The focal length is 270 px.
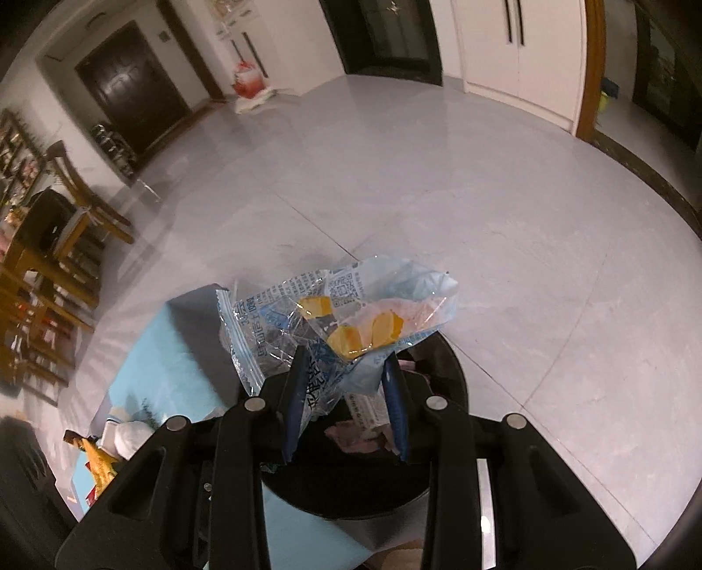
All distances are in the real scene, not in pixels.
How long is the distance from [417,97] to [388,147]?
0.57 m

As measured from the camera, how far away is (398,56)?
145.0 cm

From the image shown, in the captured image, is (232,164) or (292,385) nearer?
(292,385)

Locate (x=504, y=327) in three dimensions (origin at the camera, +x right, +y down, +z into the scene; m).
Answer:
(0.352, 0.092, 0.534)

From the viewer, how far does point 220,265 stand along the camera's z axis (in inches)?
34.95

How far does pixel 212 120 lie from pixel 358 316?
3012 mm

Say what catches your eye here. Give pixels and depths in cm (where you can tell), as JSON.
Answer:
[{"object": "red bag", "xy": [248, 83], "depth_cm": 172.2}, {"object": "clear blue-printed plastic bag", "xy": [342, 316]}]

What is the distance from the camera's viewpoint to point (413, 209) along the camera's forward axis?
2.535ft

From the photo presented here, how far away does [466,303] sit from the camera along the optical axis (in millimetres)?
588

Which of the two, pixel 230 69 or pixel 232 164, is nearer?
pixel 232 164

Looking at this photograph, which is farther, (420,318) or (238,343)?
(238,343)

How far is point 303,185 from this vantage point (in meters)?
0.98

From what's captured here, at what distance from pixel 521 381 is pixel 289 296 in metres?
0.56

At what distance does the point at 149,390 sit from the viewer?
12.81 inches

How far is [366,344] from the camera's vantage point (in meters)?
0.10

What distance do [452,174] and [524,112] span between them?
0.74 metres

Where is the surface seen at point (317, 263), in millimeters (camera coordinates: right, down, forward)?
(-87, -65, 763)

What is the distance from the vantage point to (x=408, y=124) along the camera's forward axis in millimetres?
1036
